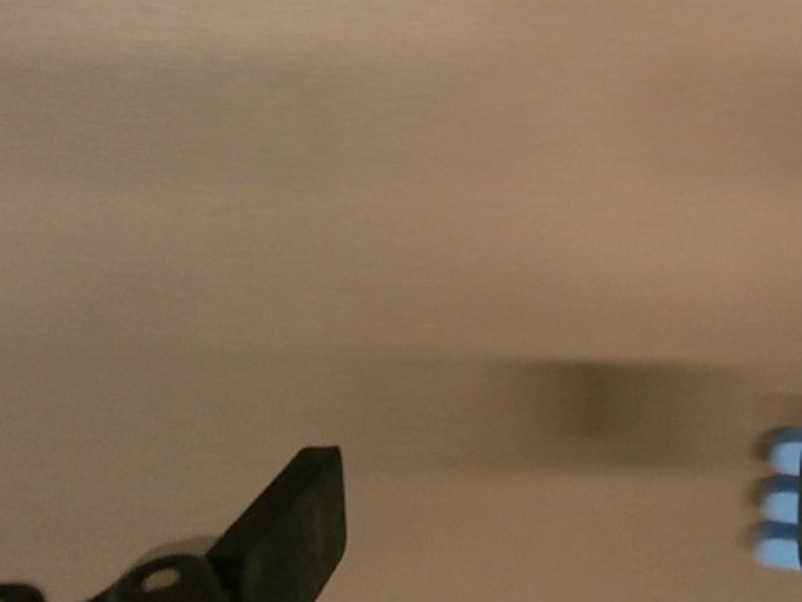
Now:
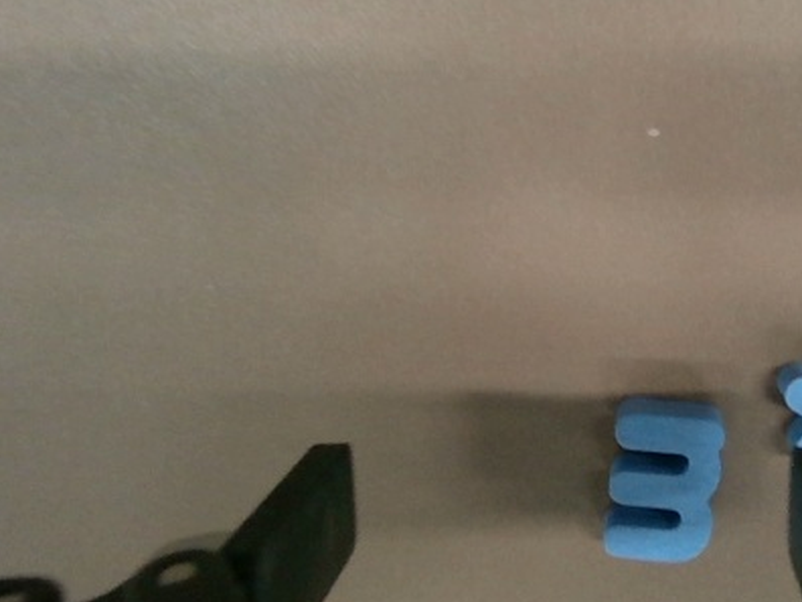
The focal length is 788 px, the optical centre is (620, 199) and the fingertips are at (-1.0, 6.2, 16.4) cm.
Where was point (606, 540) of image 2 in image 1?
[760, 550]
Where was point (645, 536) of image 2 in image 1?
[792, 547]
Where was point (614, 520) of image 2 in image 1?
[770, 534]
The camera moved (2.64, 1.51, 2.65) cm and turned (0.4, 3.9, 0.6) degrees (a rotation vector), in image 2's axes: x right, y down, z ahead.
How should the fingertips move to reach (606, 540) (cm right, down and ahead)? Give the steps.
Same point in image 1: (760, 550)
Lens distortion: small
Without the rotation = (760, 550) rotated by (-0.4, -3.9, -0.6) degrees = (709, 552)
Shift in x = 709 − 606 = 103 px
Pixels from centre = 709 − 620 = 89 px
Depth = (focal length × move right − pixels from centre × move ahead) / shift = (788 × 2.64 − 89 × 2.65) / 103 = (2080.32 − 235.85) / 103 = 1844.47 / 103 = 17.9 cm
Right of the camera = (x − centre x) × depth / focal length = (606 − 620) × 17.9 / 788 = -0.3 cm
Down from the camera = (y − centre y) × depth / focal length = (540 − 199) × 17.9 / 788 = 7.7 cm
From the fingertips = (right, down, depth) − fingertips = (-0.3, 7.7, 17.9) − (-1.0, 6.2, 16.4) = (0.7, 1.5, 1.5) cm
Between the fingers? maybe
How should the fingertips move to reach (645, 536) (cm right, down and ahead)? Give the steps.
Same point in image 1: (792, 547)
Lens distortion: small
Without the rotation = (792, 547) rotated by (-0.4, -3.9, -0.6) degrees = (741, 548)
Shift in x = 741 − 645 = 96 px
Pixels from centre = 741 − 620 = 121 px
Depth = (focal length × move right − pixels from centre × move ahead) / shift = (788 × 2.64 − 121 × 2.65) / 96 = (2080.32 − 320.65) / 96 = 1759.67 / 96 = 18.3 cm
Right of the camera = (x − centre x) × depth / focal length = (645 − 620) × 18.3 / 788 = 0.6 cm
Down from the camera = (y − centre y) × depth / focal length = (536 − 199) × 18.3 / 788 = 7.8 cm
From the fingertips = (right, down, depth) − fingertips = (0.6, 7.8, 18.3) − (-1.0, 6.2, 16.4) = (1.6, 1.6, 1.9) cm
Between the fingers? no
